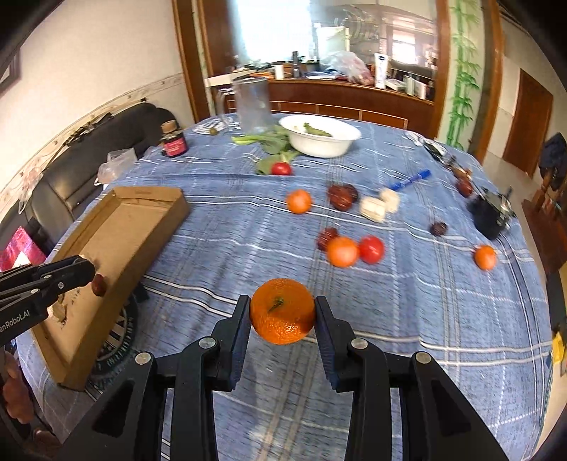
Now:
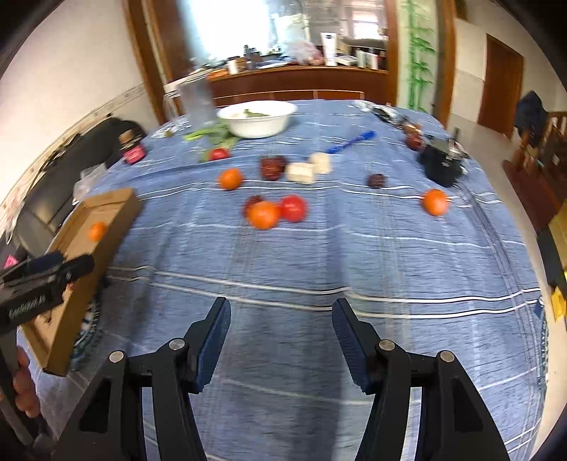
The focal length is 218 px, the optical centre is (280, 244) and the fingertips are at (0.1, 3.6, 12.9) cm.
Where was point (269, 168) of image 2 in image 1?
[340, 197]
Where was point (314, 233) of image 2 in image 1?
[388, 277]
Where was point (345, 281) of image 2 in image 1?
[416, 330]
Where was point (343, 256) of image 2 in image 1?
[414, 305]
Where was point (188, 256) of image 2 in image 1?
[254, 284]
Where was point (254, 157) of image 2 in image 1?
[320, 181]
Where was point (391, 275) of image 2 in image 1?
[450, 326]
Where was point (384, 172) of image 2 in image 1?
[444, 220]
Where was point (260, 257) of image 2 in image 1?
[338, 297]
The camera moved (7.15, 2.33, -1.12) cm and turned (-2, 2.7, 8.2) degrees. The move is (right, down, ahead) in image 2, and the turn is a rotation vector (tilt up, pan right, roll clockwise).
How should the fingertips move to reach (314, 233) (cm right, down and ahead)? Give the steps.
Same point in image 1: (388, 277)
Lens distortion: too large to triangulate
Depth by eye ≈ 22.5 cm
Right of the camera = (x - centre x) * depth / focal length = (314 - 280) * 22.5 / 218 = 3.5 cm
Down from the camera = (y - centre y) * depth / focal length = (233 - 244) * 22.5 / 218 = -1.1 cm
From the fingertips = (right, down, depth) - fingertips = (3.5, -1.1, 22.5) - (0.1, 3.6, 12.9) = (3.4, -4.7, 9.6) cm
Between the fingers? no
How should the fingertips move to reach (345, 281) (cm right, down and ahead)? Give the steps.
Same point in image 1: (416, 330)
Lens distortion: too large to triangulate
Depth by eye ≈ 18.4 cm
Right of the camera ≈ 5.7 cm
Down from the camera ≈ 3.3 cm
From the fingertips = (right, down, depth) - fingertips = (5.7, 3.3, 18.4) - (0.1, 3.6, 12.9) = (5.6, -0.3, 5.5) cm
Between the fingers? no
